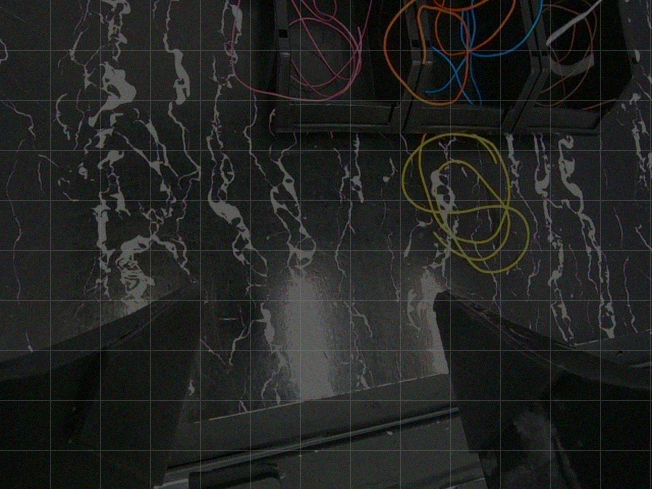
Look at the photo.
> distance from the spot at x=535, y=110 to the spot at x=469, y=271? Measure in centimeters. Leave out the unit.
17.4
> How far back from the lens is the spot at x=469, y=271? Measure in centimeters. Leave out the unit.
40.6
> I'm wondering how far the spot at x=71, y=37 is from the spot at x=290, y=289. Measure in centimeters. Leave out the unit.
28.6
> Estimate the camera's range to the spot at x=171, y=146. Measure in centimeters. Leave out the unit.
34.5
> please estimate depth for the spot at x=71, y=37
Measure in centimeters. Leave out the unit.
33.4
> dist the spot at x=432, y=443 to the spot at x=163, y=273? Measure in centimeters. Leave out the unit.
29.0
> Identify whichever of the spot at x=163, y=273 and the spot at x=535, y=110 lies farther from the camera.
spot at x=535, y=110
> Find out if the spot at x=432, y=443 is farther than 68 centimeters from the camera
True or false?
false
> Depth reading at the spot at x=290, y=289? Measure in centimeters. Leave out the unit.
35.7
